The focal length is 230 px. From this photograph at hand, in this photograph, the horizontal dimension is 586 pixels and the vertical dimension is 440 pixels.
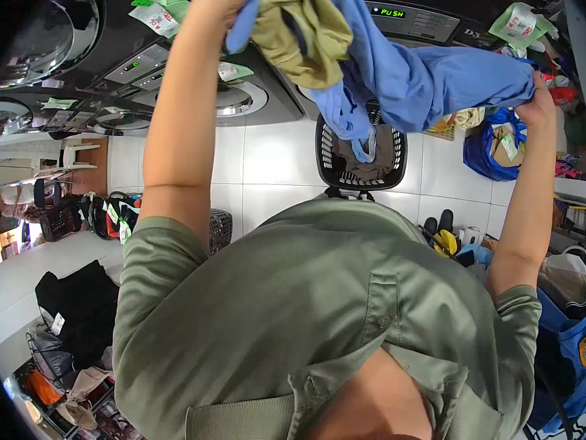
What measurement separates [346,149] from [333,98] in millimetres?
756

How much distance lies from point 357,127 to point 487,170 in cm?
122.6

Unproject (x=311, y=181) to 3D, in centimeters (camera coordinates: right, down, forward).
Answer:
(12.0, -25.3, 144.7)

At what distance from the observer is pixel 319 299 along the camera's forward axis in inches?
6.90

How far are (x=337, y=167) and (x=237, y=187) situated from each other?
740 millimetres

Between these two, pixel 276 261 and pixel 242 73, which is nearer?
pixel 276 261

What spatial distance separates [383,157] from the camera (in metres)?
1.00

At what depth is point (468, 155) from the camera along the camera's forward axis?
3.577 feet

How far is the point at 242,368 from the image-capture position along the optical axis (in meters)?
0.13

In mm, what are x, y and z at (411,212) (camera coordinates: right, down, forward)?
(745, -50, 1280)

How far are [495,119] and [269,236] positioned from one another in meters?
1.45

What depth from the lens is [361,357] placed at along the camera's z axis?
0.423 ft

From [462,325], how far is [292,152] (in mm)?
1400

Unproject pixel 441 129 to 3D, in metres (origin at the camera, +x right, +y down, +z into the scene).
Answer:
(0.909, -0.580, 1.096)

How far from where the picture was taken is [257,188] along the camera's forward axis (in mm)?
1502

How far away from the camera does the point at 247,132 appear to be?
4.714 ft

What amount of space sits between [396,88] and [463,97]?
0.12m

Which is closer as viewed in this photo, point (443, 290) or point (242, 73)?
point (443, 290)

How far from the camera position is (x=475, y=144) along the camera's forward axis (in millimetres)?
993

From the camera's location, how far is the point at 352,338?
15.6 centimetres
